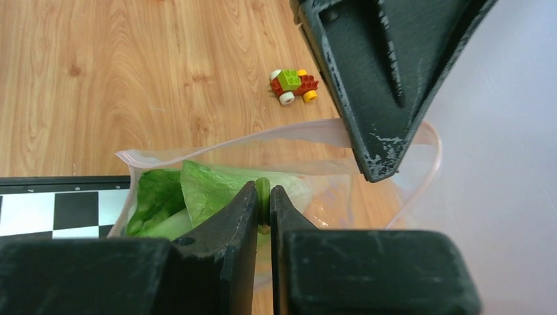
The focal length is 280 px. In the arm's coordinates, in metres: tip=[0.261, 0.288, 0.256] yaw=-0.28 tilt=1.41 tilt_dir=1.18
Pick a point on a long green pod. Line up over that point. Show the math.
Long green pod: pixel (263, 188)
Going straight down, the gripper lands at: (154, 254)
Gap right in the picture ≈ -0.005 m (measured parallel to the ground, though from here the point appears right of the landing spot)
Gap up in the picture ≈ -0.002 m
Picture right, in the arm's axes = (cos(yaw), sin(yaw)) = (cos(-0.28), sin(-0.28)) = (0.961, -0.276)
Picture up, in the arm's axes = (-sin(yaw), cos(yaw)) = (0.276, 0.961)
Move = gap right × picture right + gap up × picture up = -0.005 × (0.961, -0.276) + (-0.002) × (0.276, 0.961) = (-0.005, -0.001) m
Goal = tip + move = (0.261, 0.288) + (-0.005, -0.001) = (0.256, 0.287) m
Distance to move = √((-0.005)² + (-0.001)²) = 0.005 m
Lined up before the move (within 0.02 m)? 0.005 < 0.02, so yes
